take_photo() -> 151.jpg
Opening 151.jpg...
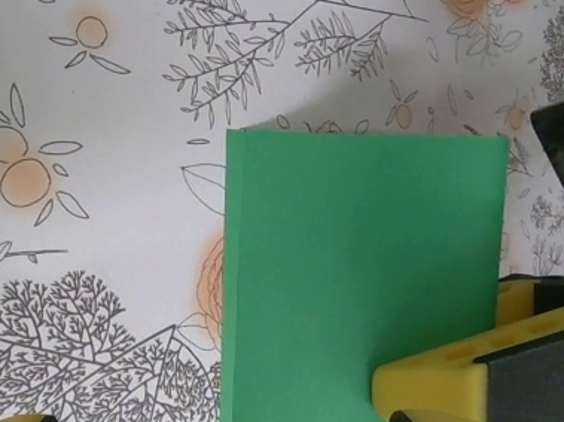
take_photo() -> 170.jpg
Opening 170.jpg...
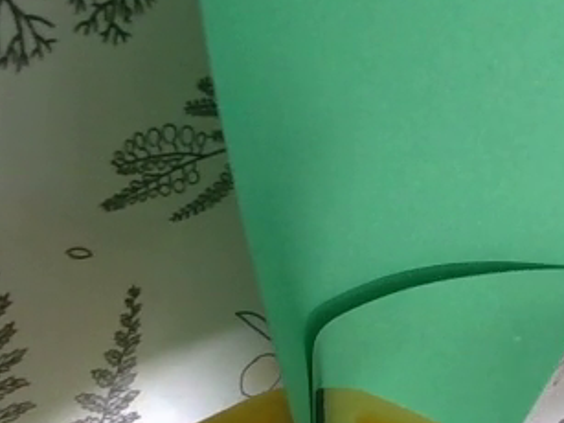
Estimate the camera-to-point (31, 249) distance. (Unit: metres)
0.088 metres

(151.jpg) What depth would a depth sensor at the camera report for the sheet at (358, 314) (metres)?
0.183 metres

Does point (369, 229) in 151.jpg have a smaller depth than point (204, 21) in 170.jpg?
No

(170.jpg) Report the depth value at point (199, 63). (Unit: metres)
0.093 metres

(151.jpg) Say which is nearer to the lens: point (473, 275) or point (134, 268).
Point (134, 268)

